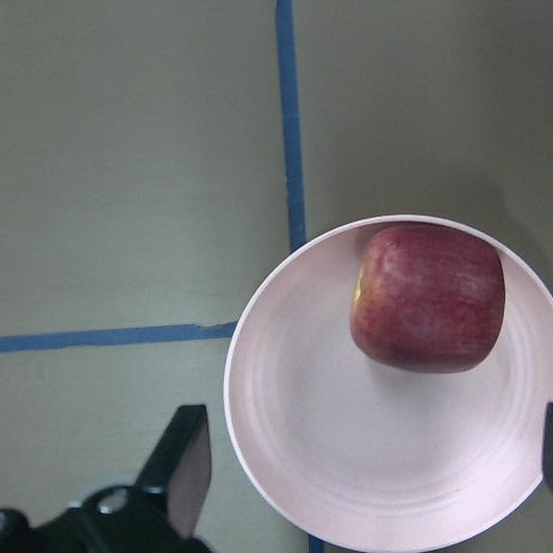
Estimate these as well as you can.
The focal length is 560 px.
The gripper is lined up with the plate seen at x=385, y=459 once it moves 1.6 centimetres to the right and 10.6 centimetres down.
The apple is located 10.4 centimetres from the end effector's fingertips.
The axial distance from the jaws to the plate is 16.7 centimetres.
